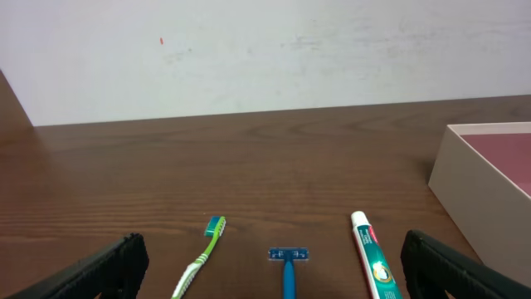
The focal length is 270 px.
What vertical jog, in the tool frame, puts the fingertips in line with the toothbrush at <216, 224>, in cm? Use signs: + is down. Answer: +14.8
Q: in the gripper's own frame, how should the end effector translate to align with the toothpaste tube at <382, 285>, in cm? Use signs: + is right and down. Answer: +10.1, +13.6
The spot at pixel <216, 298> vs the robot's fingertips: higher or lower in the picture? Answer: lower
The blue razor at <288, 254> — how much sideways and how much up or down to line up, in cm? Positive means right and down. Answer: +2.2, +14.8
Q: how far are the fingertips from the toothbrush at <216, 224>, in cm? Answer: 23.9
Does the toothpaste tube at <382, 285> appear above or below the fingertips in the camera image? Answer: below
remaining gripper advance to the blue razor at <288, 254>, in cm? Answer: 13.2
